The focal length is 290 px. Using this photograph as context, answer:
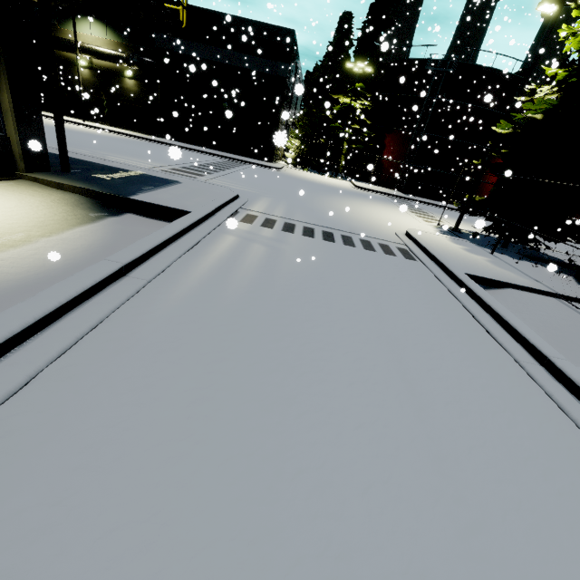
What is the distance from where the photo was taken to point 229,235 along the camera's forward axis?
802 cm

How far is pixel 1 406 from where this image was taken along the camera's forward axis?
258 cm

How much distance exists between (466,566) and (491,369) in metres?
3.29

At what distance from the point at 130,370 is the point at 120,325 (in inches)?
34.6

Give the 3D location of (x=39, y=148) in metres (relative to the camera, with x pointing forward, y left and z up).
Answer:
(4.02, 3.47, 1.97)

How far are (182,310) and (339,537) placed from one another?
133 inches

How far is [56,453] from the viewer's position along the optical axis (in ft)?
7.68

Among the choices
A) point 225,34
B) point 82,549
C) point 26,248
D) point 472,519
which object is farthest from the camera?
point 225,34

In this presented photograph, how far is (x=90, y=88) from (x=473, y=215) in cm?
3595

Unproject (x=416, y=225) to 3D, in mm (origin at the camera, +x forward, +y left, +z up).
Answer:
(15930, -6944, 3559)

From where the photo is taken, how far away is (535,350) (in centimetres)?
523

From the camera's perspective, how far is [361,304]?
5871 millimetres

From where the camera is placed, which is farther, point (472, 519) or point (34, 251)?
point (34, 251)

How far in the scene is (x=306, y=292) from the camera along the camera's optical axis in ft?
19.2

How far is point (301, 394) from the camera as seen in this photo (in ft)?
11.2

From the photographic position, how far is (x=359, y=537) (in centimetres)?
225

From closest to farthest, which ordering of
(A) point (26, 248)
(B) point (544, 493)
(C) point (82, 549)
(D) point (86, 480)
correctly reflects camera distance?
(C) point (82, 549) → (D) point (86, 480) → (B) point (544, 493) → (A) point (26, 248)

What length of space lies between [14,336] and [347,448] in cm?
364

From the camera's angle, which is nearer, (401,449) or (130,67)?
(401,449)

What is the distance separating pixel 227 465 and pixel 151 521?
656 millimetres

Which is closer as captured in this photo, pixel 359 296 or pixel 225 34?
pixel 359 296

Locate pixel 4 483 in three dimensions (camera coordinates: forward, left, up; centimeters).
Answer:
(210, 207, -140)

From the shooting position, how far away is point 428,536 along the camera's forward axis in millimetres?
2361
